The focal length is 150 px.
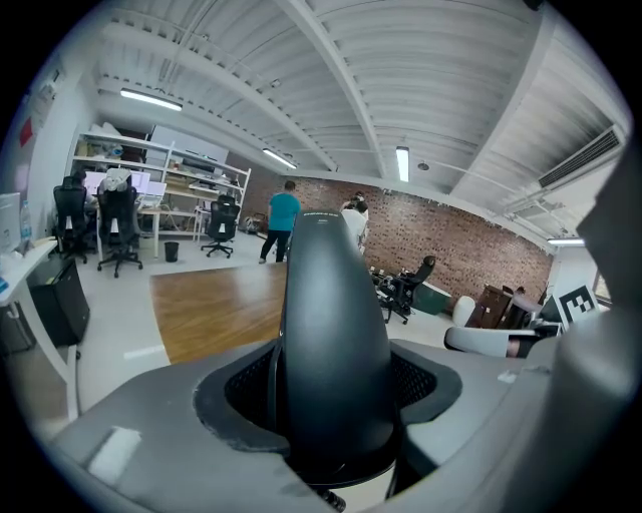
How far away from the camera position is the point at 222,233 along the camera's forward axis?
2.192 m

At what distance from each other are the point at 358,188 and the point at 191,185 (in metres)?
3.654

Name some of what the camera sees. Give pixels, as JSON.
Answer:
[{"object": "telephone", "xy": [334, 330]}]

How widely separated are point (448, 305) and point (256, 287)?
12.180ft

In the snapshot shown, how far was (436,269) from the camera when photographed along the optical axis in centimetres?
275.8

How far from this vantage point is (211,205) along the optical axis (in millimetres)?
1971

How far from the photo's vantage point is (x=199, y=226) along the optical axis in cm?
238.7

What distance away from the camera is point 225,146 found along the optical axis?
277.9 centimetres

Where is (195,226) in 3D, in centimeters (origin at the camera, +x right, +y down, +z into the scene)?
(-258.1, -60.9, 248.9)

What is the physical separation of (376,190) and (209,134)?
4009 millimetres

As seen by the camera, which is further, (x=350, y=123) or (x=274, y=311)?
(x=350, y=123)

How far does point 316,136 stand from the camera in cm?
252.8

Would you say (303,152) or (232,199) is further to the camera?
(303,152)

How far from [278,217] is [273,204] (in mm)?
241

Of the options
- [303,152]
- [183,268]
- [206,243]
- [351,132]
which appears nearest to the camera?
[183,268]

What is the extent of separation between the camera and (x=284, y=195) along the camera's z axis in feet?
7.707

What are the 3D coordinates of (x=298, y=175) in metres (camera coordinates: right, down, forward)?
(-0.742, -2.447, 4.193)

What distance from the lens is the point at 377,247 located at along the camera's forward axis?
3.302 meters
